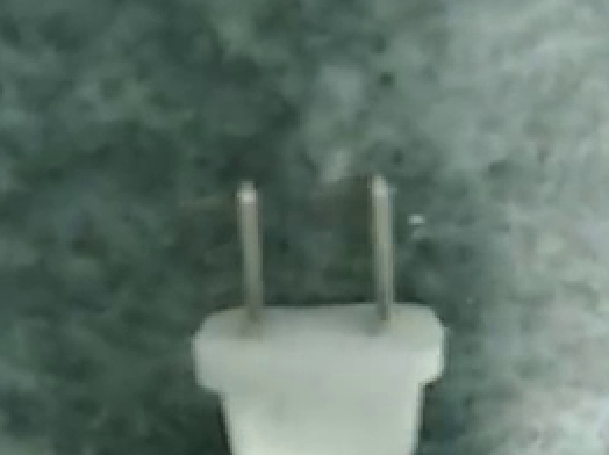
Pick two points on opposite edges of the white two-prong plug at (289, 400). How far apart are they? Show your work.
Physical size: about 2.3 cm
Edges: (195, 374), (417, 435)
Apparent size = sqrt((417 - 195)^2 + (435 - 374)^2) = 230 px
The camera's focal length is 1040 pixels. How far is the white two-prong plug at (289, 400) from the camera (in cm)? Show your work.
Distance from the camera = focal length * physical size / apparent size = 1040 * 2.3 / 230 = 10.4 cm
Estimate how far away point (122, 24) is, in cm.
9.9
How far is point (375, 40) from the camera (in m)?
0.10
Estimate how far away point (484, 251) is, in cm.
10.7
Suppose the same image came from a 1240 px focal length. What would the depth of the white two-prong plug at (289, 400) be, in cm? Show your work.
Distance from the camera = focal length * physical size / apparent size = 1240 * 2.3 / 230 = 12.4 cm
